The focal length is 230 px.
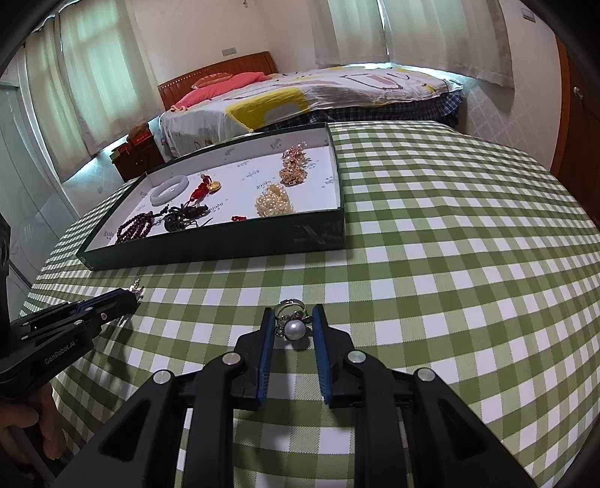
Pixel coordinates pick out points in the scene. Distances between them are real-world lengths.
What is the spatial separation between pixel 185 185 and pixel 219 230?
0.203 meters

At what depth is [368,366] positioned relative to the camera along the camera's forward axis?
0.225ft

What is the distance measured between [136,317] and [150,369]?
55mm

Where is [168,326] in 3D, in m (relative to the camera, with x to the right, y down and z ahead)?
(-0.090, 0.050, 0.146)

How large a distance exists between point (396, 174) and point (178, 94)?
100.27 inches

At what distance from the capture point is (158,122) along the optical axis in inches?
68.58

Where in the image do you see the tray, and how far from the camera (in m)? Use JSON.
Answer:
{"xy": [210, 248], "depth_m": 0.171}

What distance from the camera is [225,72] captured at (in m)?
1.845

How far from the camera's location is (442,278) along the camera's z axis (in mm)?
125

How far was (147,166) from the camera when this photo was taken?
1.720 m

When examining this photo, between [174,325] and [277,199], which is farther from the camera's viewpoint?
[277,199]

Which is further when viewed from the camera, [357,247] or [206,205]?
[206,205]

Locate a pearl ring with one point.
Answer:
[293,327]

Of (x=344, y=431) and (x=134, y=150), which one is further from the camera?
(x=134, y=150)

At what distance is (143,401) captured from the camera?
0.159 feet

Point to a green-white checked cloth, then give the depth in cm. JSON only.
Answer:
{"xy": [450, 244], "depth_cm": 14.1}

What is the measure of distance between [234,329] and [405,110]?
100.5 centimetres

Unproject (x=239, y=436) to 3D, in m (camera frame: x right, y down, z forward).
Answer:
(-0.027, 0.091, 0.089)

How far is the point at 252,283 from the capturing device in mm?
158

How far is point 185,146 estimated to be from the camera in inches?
41.02
